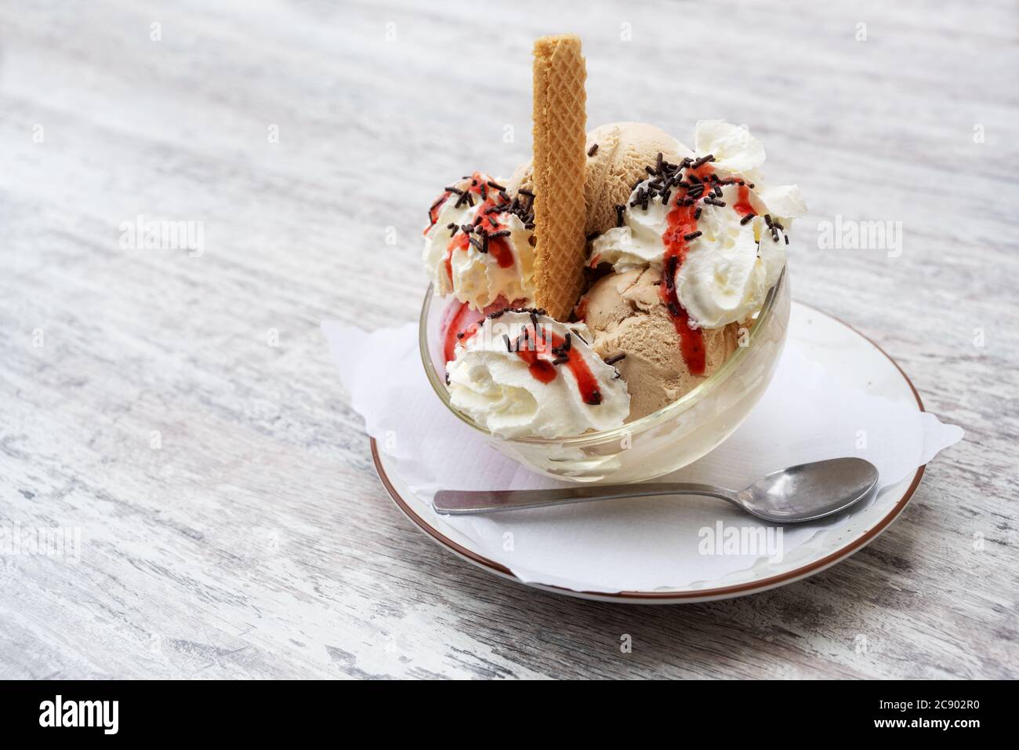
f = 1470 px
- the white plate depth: 416 millimeters
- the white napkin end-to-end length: 183 millimeters
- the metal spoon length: 134 millimeters
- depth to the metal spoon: 443 millimeters
